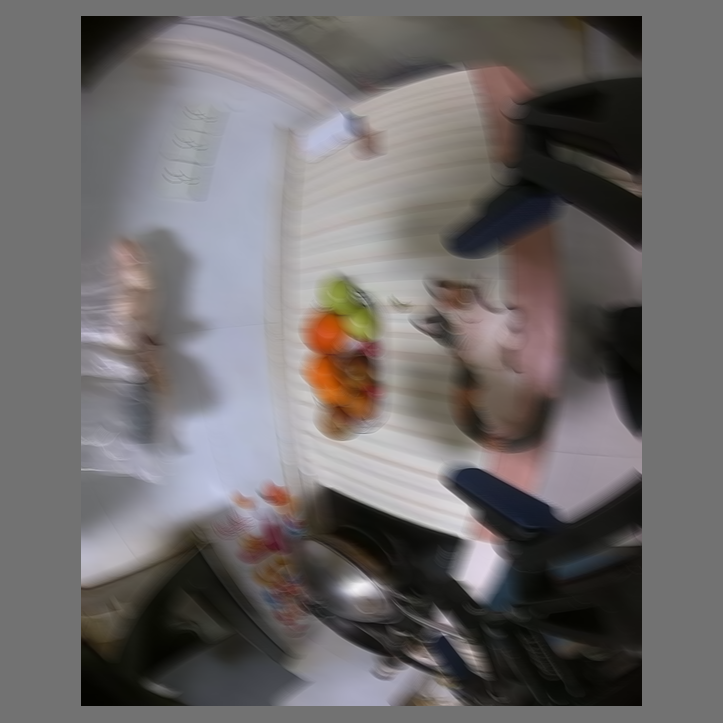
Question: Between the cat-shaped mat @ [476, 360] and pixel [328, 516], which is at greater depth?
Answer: pixel [328, 516]

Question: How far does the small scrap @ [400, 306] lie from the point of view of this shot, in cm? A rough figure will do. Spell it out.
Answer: forty-five centimetres

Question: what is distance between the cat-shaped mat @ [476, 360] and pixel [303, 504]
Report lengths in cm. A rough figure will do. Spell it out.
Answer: sixty-three centimetres

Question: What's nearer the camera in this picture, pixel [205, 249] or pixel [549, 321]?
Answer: pixel [549, 321]

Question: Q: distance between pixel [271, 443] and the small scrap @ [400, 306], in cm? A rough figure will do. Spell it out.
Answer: forty-five centimetres

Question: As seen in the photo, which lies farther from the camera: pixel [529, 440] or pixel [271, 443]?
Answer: pixel [271, 443]

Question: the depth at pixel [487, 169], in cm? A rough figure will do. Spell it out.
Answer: thirty-one centimetres

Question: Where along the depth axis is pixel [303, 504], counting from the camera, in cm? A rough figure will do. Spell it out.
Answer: sixty-eight centimetres

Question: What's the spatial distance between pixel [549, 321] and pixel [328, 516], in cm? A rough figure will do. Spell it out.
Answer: seventy-two centimetres

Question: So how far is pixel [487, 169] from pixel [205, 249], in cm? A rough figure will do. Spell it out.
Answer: fifty-three centimetres

